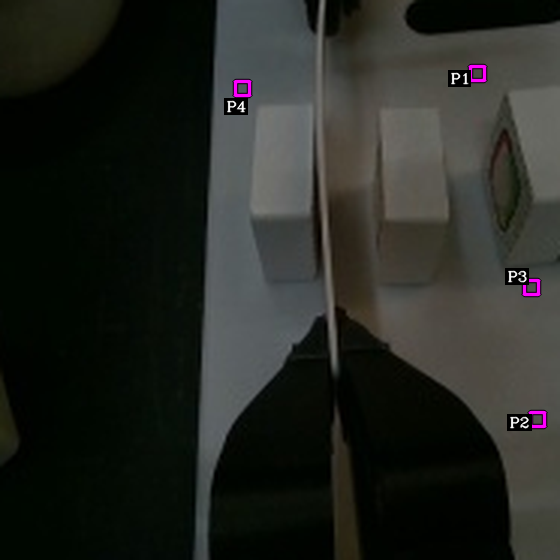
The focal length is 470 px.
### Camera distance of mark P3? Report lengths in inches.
7.3 inches

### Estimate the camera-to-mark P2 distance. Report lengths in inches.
6.6 inches

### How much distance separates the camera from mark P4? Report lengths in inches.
9.5 inches

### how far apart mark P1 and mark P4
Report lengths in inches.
4.7 inches

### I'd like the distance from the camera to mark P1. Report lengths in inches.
9.0 inches

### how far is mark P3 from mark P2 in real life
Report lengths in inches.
1.6 inches

